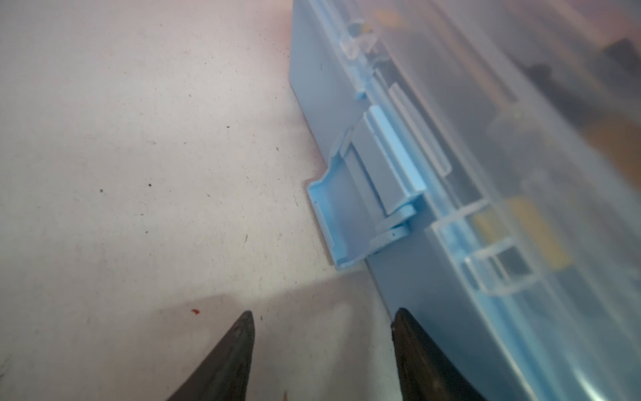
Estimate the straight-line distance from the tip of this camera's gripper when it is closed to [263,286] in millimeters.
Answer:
36

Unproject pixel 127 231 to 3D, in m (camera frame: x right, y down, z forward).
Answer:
(-0.096, 0.016, 0.110)

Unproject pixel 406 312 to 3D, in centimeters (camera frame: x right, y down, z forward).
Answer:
(3.3, 4.3, 8.9)

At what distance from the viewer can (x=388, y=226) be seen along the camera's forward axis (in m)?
0.082

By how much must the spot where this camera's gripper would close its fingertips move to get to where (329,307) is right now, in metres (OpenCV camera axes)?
(0.004, 0.002, 0.021)

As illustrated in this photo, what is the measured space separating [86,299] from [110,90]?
0.116 m

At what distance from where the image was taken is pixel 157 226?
113 millimetres

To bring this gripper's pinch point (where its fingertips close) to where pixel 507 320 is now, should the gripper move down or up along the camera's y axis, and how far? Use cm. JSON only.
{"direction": "up", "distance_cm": 2.1}

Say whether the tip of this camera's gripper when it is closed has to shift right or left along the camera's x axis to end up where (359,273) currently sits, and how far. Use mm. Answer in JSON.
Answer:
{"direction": "right", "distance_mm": 21}

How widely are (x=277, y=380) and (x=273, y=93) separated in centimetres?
16.3

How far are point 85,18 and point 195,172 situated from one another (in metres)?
0.145

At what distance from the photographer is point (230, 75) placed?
0.165 meters

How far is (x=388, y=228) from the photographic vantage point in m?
0.083

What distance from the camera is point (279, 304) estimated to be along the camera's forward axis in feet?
0.364

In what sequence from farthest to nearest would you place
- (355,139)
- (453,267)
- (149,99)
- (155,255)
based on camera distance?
(149,99)
(155,255)
(355,139)
(453,267)

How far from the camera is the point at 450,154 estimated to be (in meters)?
0.065

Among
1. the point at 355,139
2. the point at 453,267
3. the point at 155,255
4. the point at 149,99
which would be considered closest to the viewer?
the point at 453,267

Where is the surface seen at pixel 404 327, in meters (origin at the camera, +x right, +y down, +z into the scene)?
(0.030, 0.045, 0.082)

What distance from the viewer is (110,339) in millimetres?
92

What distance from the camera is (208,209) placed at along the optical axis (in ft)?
0.400

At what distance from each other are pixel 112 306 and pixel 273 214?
7.9 centimetres

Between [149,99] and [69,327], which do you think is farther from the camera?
[149,99]

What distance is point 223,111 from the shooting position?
15.0 centimetres

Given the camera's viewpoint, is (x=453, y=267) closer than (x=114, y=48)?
Yes

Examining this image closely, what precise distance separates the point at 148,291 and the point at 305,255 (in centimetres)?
7.4

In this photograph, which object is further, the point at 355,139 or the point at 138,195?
the point at 138,195

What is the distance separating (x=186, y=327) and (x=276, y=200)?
70 millimetres
